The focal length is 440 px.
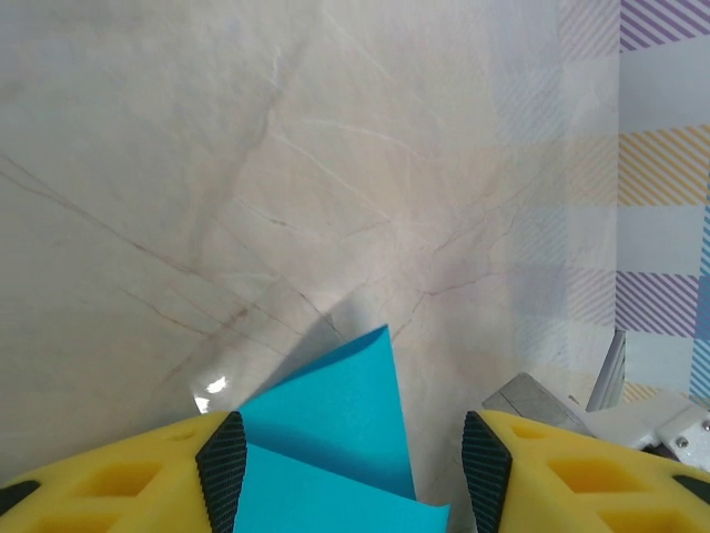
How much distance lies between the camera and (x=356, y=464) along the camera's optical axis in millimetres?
136

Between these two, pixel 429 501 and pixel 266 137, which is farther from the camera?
pixel 429 501

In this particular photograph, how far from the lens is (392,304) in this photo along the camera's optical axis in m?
0.15

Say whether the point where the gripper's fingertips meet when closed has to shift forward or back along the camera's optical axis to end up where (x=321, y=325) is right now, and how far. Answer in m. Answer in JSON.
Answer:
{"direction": "forward", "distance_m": 0.031}

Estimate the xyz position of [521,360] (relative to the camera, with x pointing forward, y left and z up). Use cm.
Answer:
(26.3, -10.5, -5.6)

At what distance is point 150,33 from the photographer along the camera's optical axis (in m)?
0.08

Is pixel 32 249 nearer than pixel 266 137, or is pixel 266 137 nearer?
pixel 32 249

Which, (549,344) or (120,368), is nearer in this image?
(120,368)

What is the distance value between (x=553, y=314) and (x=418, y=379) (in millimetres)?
183

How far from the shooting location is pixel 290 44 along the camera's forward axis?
107 mm

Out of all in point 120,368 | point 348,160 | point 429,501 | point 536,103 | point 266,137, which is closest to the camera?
point 120,368

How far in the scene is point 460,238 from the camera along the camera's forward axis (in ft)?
0.61

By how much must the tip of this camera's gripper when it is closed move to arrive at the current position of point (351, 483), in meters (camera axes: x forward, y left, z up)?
(0.037, 0.000, -0.029)

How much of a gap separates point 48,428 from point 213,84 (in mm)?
72

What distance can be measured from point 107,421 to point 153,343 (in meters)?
0.02

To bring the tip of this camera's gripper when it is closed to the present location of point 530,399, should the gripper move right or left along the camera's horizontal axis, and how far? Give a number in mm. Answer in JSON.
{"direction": "right", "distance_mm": 68}

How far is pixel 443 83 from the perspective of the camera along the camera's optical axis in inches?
6.49

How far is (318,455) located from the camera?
4.80 inches

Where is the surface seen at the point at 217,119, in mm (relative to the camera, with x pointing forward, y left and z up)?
(93, 28, 32)

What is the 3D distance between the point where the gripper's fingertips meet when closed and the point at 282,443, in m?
0.03

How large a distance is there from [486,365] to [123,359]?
0.594 feet

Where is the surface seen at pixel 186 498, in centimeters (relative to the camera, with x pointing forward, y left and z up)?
(6.4, 2.4, -3.4)

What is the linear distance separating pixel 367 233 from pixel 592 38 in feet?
1.03

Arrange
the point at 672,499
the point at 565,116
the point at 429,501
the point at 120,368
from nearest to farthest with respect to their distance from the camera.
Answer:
the point at 672,499 < the point at 120,368 < the point at 429,501 < the point at 565,116

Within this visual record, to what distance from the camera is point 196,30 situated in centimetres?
8.8

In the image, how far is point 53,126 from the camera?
0.07 m

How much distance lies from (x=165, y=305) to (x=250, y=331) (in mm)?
23
